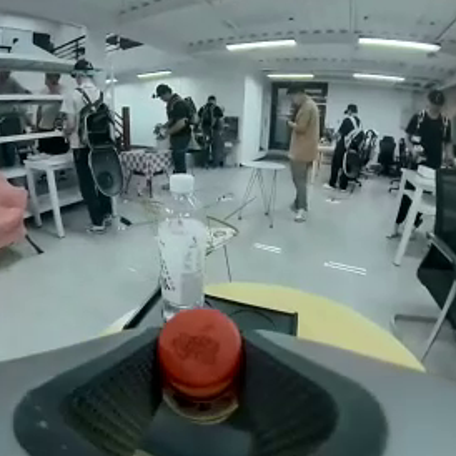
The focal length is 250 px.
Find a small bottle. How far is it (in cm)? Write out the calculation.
Position in the image: (183, 235)
Endpoints: (158, 246), (205, 246)
Apparent span = 205 − 158 = 47 px
Physical span ≈ 5.9 cm
Depth = focal length × physical span / apparent span = 250 × 5.9 / 47 = 31.4 cm
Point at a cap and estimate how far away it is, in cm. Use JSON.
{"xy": [183, 185], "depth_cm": 30.1}
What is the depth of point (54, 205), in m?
2.25
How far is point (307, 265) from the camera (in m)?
1.99
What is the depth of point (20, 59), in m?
2.09
